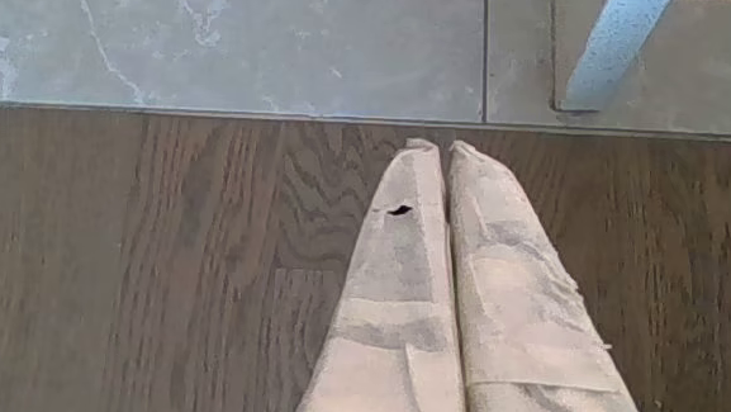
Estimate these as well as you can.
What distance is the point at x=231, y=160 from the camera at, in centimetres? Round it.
About 74 cm.
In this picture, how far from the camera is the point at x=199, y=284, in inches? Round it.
About 28 in.
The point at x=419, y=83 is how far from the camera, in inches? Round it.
About 30 in.
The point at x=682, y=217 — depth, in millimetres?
About 718 mm.
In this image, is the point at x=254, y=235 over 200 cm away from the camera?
No.
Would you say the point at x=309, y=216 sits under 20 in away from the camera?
No.
